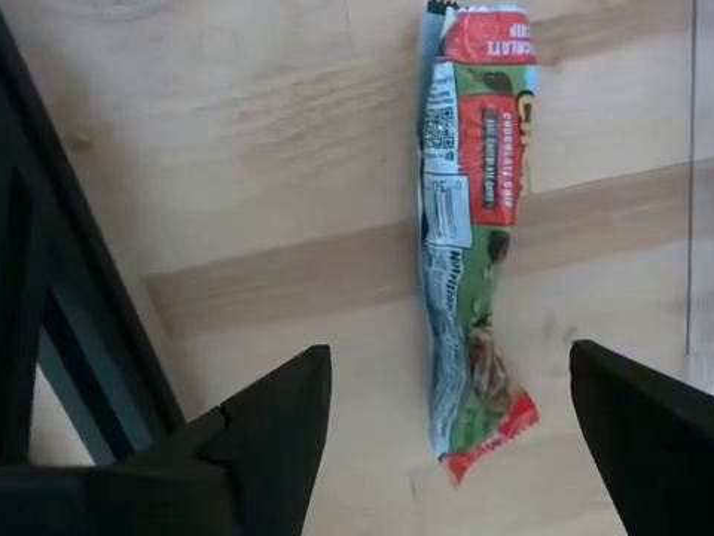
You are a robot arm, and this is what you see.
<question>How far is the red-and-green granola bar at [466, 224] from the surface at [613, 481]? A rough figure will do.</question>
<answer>7 centimeters</answer>
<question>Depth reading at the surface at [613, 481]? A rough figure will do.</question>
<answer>8 centimeters</answer>
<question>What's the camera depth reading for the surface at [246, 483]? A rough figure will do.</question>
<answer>6 centimeters</answer>
